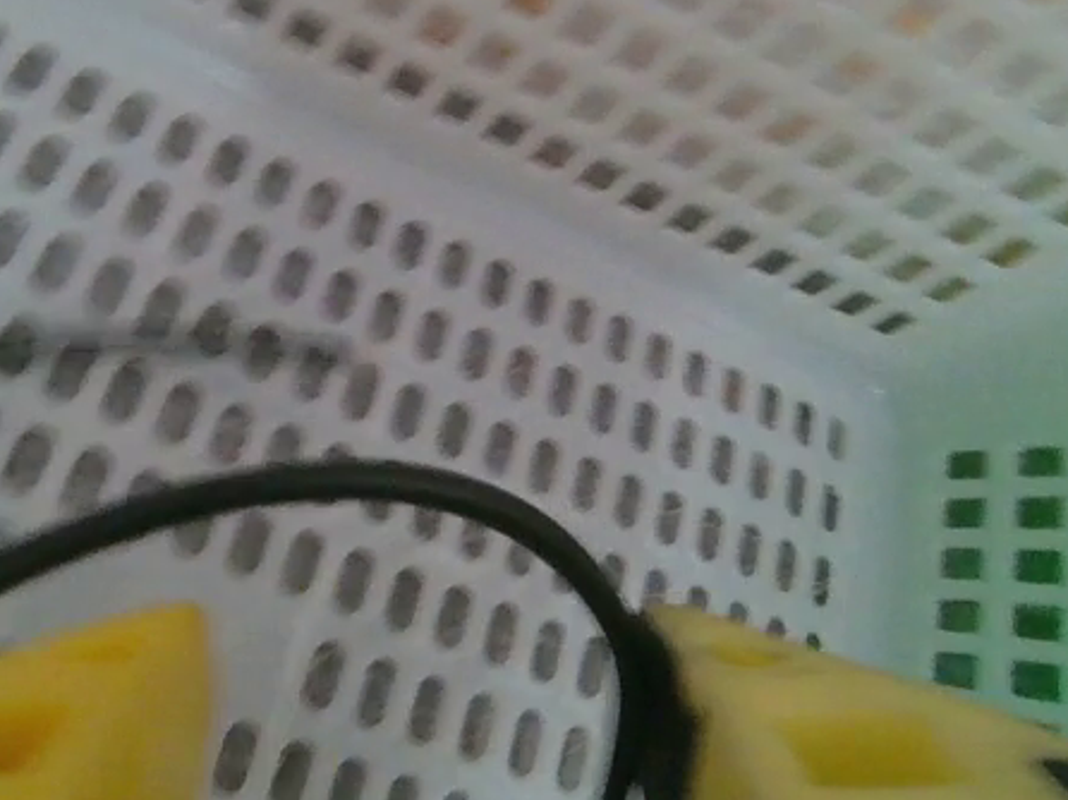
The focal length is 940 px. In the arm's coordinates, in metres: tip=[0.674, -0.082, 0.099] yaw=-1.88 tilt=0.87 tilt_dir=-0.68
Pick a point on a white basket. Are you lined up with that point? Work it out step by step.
White basket: at (693, 97)
Going straight down, the gripper lands at: (260, 652)
Error right in the picture ≈ 0.064 m
Error up in the picture ≈ 0.093 m
Picture right, in the arm's axes = (cos(yaw), sin(yaw)) = (cos(-1.88), sin(-1.88)) = (-0.304, -0.953)
Picture up, in the arm's axes = (-sin(yaw), cos(yaw)) = (0.953, -0.304)
Move = error right × picture right + error up × picture up = 0.064 × (-0.304, -0.953) + 0.093 × (0.953, -0.304) = (0.069, -0.089) m
New position = tip + move = (0.674, -0.082) + (0.069, -0.089) = (0.743, -0.171) m
Distance to move = √(0.069² + (-0.089)²) = 0.113 m
Lined up (within 0.02 m)? 0.113 ≥ 0.02, so no
